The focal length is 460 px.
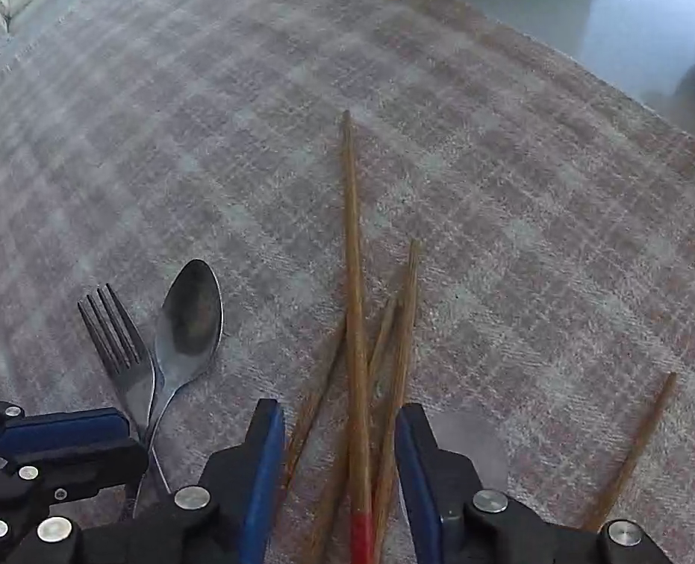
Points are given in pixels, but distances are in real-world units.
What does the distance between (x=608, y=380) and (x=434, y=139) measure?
0.126m

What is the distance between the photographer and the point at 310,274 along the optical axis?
185 mm

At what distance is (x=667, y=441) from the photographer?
0.133m

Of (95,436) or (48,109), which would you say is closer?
(95,436)

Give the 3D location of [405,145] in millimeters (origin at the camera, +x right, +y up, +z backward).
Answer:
(26, 61, -200)

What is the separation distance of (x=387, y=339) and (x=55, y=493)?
0.429 feet

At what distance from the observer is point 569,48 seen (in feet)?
0.691

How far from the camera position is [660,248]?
160mm

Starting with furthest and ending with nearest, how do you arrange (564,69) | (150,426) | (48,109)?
(48,109), (564,69), (150,426)

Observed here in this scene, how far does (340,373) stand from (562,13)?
0.245 meters

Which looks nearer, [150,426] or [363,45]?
[150,426]

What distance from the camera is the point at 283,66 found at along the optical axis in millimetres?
236

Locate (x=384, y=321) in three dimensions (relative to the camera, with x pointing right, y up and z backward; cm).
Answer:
(1.3, -1.4, -16.8)

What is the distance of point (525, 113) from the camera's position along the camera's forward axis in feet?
0.638

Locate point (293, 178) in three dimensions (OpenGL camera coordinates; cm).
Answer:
(-2.4, 4.7, -20.5)

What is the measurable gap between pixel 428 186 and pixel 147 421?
0.507 ft

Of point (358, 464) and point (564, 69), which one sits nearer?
point (358, 464)

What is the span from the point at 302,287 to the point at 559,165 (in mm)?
123

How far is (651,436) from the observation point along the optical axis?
13.5cm

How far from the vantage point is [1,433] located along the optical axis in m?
0.124

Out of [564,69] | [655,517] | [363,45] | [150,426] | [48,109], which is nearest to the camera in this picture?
[655,517]

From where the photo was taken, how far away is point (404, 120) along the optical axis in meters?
0.206

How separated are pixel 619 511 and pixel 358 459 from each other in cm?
9.8
